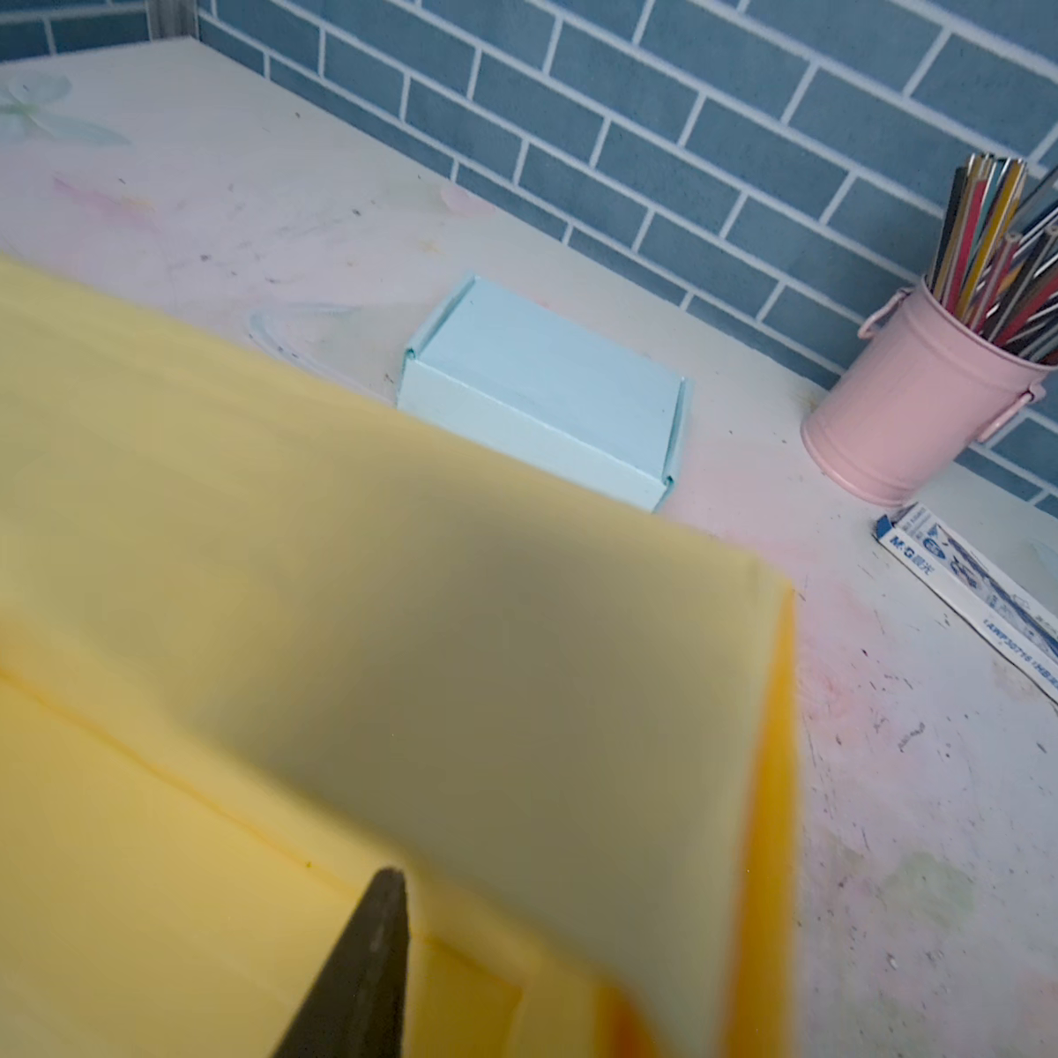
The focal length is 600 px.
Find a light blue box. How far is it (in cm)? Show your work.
Location: (512, 376)
Edge pixels: (416, 332), (679, 449)
Size in pixels = √((679 - 416)² + (449 - 332)²) = 288 px
True size ≈ 15.6 cm
Distance = focal length · true size / size in pixels = 600 · 15.6 / 288 = 32.5 cm
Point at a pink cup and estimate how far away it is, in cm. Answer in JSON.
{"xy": [929, 391], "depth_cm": 37.3}
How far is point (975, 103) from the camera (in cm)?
39.8
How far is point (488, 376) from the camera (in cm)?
32.1
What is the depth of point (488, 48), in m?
0.505
